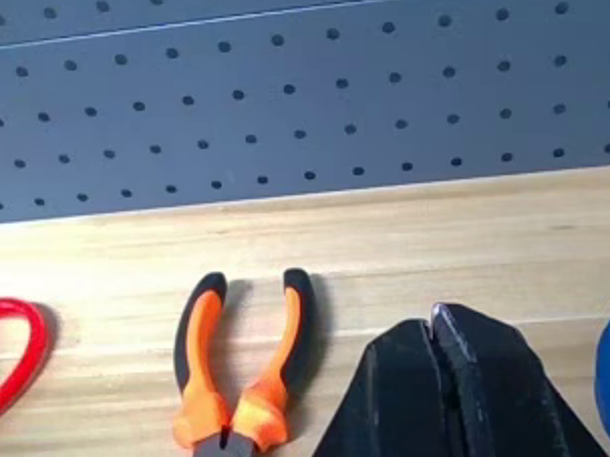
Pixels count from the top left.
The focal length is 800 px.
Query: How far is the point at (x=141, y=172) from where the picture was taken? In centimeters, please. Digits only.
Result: 41.8
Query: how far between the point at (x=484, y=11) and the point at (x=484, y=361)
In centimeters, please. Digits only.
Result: 28.9
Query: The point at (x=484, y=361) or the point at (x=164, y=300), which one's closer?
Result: point at (x=484, y=361)
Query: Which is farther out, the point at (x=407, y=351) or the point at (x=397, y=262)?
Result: point at (x=397, y=262)
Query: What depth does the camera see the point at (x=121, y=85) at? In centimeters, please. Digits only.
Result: 38.7
